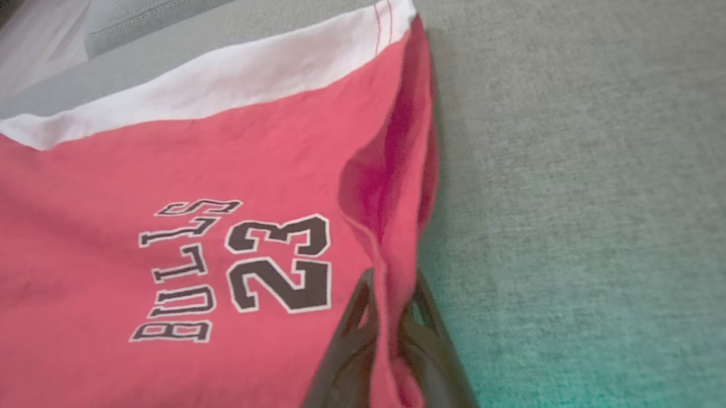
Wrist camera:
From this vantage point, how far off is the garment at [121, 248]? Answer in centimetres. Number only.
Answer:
13.4
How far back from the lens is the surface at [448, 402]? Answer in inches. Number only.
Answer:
2.3
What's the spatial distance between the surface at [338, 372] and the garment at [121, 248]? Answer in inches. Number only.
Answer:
4.1
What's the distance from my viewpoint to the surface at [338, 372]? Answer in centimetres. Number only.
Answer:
6.7
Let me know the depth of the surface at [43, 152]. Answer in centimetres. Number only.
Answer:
18.5
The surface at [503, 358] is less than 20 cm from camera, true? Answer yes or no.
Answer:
yes
